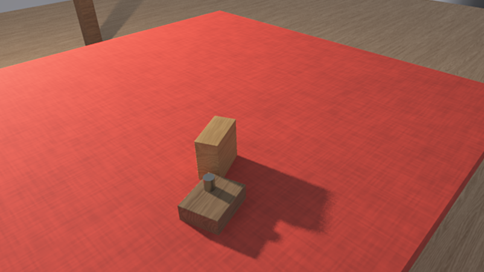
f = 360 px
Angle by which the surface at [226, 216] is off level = 89°
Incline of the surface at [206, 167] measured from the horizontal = 90°
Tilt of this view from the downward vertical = 56°
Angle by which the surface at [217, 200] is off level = 0°
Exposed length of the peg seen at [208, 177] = 0.018 m
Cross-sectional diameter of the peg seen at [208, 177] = 0.015 m
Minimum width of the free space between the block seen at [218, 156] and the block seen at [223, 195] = 0.007 m
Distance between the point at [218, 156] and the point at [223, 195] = 0.055 m
